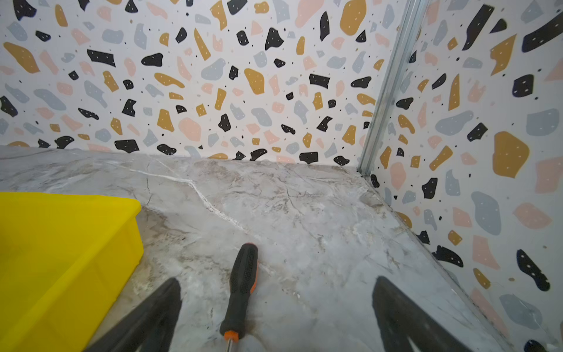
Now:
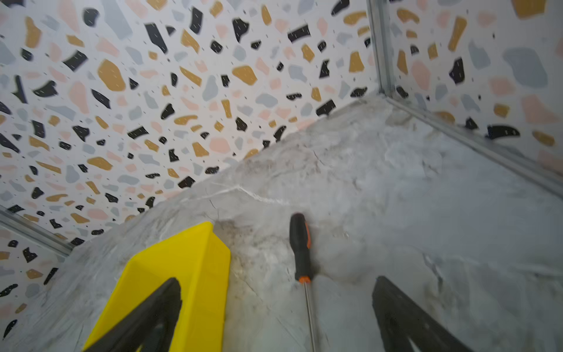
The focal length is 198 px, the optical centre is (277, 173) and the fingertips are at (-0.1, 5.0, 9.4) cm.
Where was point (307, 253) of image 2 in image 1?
[247, 300]
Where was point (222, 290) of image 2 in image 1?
[104, 304]
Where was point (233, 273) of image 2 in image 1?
[132, 284]
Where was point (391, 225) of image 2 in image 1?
[348, 305]
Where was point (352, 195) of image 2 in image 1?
[314, 252]
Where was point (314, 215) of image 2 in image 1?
[267, 255]
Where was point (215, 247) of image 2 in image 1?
[128, 237]
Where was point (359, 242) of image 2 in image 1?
[309, 310]
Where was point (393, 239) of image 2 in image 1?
[347, 323]
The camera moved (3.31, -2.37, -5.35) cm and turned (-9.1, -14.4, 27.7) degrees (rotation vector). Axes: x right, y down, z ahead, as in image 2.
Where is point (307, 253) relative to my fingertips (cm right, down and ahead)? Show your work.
Same point in image 1: (247, 300)
Lens distortion: small, but non-square pixels can throw off triangulation
Estimated depth ≈ 27.3 cm
Right of the camera ≈ 4.2 cm
Down from the camera ≈ 10.3 cm
Offset = (right, down, depth) - fingertips = (4.2, 10.3, 27.3) - (-0.1, 5.0, 9.4) = (4.3, 5.3, 17.9) cm
Between the fingers? no
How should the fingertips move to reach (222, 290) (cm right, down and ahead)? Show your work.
Same point in image 1: (104, 304)
Lens distortion: small, but non-square pixels can throw off triangulation
Estimated depth ≈ 29.4 cm
Right of the camera ≈ -8.2 cm
Down from the camera ≈ 16.2 cm
Offset = (right, down, depth) - fingertips = (-8.2, 16.2, 29.4) - (-0.1, 5.0, 9.4) = (-8.1, 11.2, 20.0) cm
Between the fingers? no
